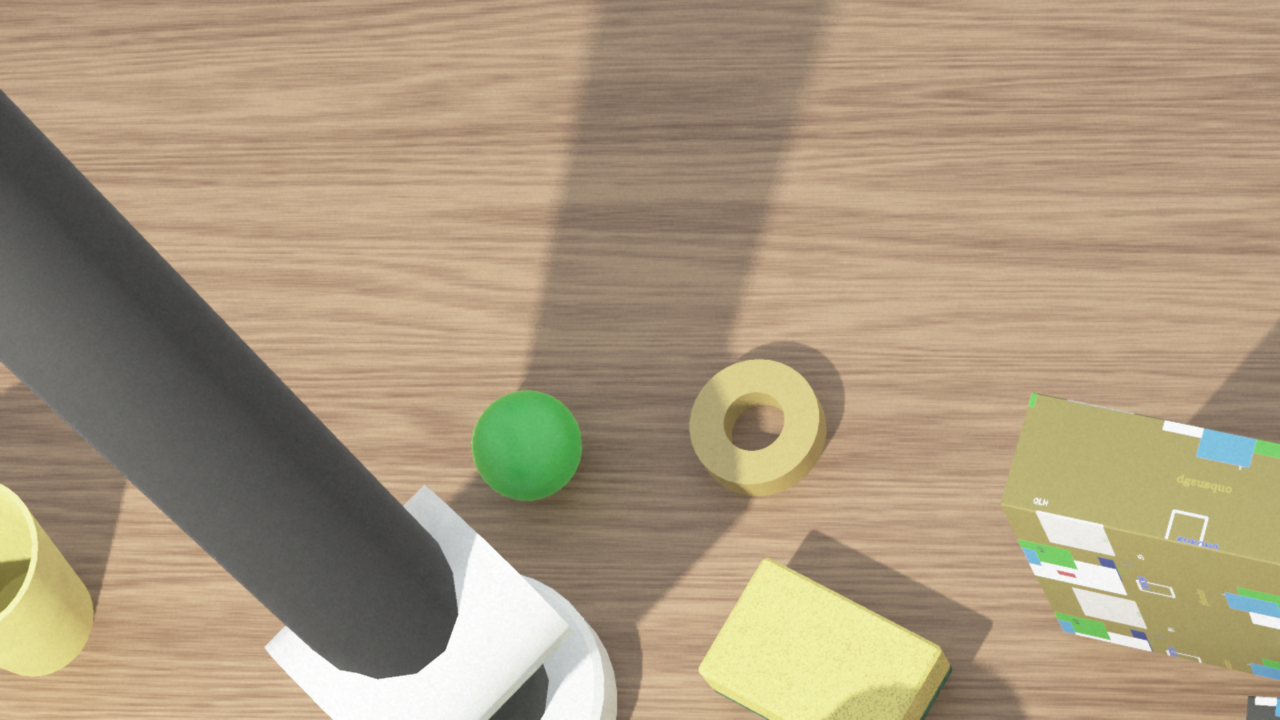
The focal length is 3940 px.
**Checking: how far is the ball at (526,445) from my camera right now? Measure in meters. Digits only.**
2.00

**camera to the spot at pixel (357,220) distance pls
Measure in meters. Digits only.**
2.13

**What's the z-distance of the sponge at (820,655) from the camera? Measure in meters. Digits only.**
1.94

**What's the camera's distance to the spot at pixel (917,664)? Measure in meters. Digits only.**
1.93

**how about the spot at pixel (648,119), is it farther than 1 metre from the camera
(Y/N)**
Y

